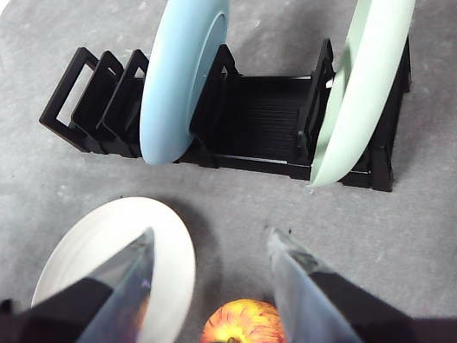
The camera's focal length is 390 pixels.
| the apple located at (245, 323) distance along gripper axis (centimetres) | 11 |
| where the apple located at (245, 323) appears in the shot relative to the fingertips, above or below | below |
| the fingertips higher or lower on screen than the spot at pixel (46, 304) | higher |
